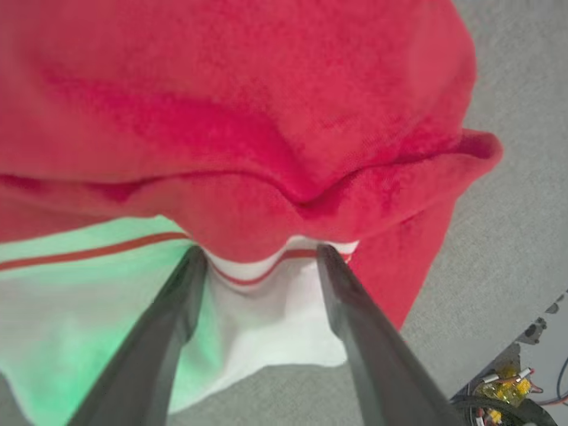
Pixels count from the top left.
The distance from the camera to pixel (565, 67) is 166 mm.
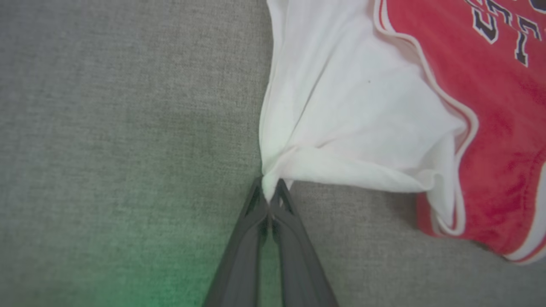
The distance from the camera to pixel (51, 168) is 81 mm.
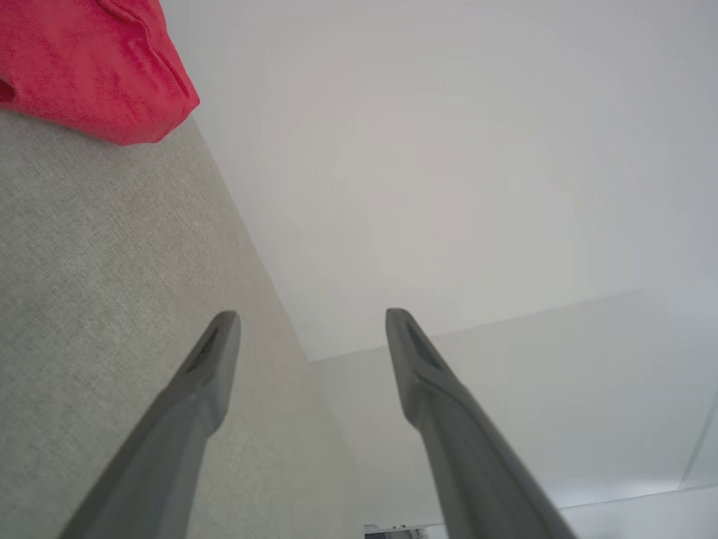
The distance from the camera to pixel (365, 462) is 1142 mm.
